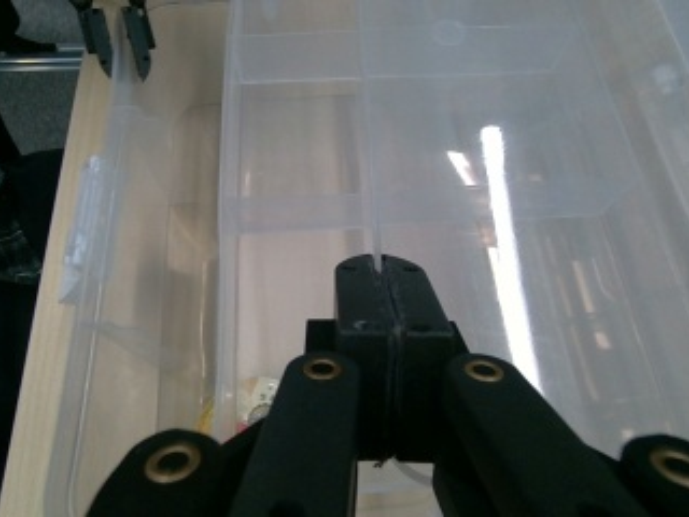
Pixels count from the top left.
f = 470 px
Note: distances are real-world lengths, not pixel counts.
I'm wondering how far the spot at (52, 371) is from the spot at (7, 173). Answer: 21.4 cm
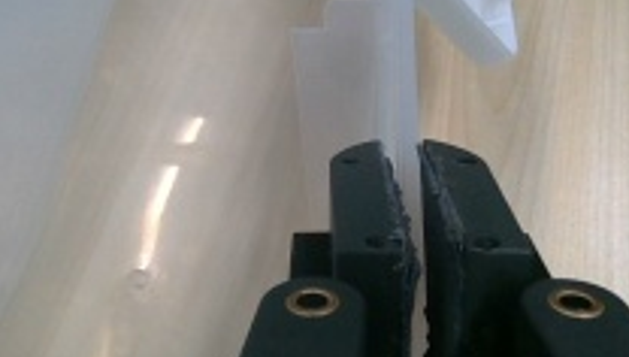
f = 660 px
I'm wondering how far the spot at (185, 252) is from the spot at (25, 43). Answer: 11.7 cm
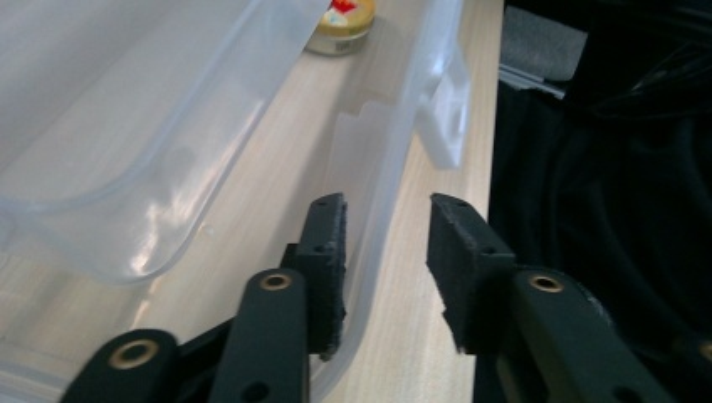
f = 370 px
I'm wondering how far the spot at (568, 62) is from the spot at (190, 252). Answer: 168.3 cm
